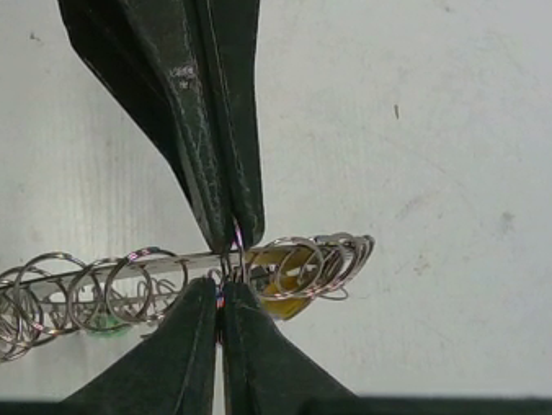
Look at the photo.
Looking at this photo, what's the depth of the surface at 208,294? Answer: Estimated at 136mm.
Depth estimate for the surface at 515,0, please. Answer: Around 615mm.
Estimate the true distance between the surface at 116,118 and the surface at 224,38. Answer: Roughly 310mm in a straight line.
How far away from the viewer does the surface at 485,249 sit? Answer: Maybe 523mm.
